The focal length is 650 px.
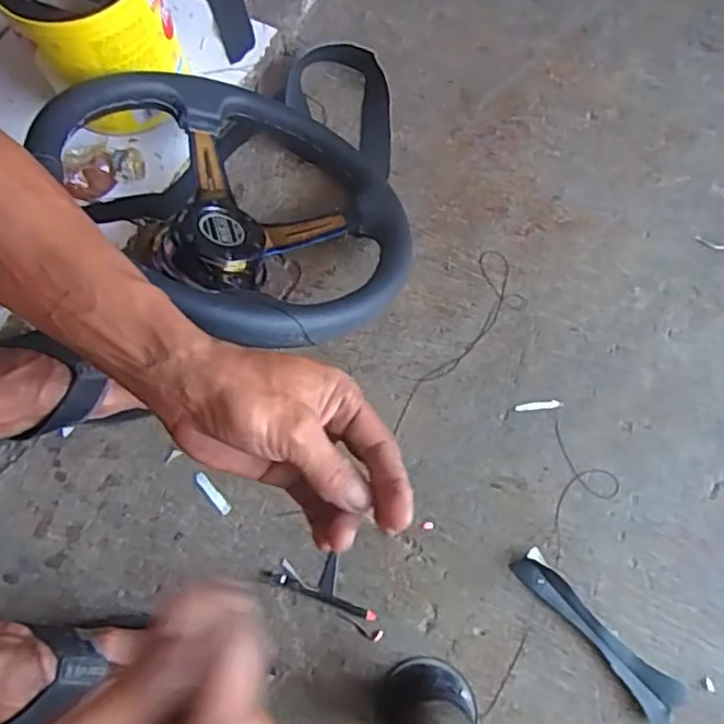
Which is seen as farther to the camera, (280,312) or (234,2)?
(234,2)

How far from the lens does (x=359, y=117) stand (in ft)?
2.381

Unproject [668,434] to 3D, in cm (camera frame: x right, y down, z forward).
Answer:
(28.5, 6.7, 60.6)

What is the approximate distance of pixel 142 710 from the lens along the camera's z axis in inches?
8.02

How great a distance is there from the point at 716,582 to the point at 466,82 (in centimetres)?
56.9

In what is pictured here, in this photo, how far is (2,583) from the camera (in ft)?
1.926

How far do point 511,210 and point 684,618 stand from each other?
0.414 m

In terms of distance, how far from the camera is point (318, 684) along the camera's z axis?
1.811ft

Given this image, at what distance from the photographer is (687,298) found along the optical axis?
651 mm

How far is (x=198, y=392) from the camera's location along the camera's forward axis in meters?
0.340

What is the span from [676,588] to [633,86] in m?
0.537

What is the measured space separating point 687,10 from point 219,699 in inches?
34.20

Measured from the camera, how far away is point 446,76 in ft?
2.427

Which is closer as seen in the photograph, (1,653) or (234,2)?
(1,653)

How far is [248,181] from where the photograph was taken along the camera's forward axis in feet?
2.346

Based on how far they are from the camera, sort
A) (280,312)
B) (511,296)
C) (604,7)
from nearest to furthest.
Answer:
(280,312)
(511,296)
(604,7)

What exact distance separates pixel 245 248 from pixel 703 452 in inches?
18.29

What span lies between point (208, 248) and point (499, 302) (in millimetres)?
288

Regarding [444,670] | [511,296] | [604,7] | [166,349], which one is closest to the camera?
[166,349]

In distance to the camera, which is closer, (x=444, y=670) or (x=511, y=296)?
(x=444, y=670)

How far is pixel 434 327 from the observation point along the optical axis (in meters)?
0.647

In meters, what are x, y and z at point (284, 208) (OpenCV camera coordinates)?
(-0.083, -0.166, 0.697)

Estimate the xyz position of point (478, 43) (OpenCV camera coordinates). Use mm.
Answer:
(136, -373, 749)
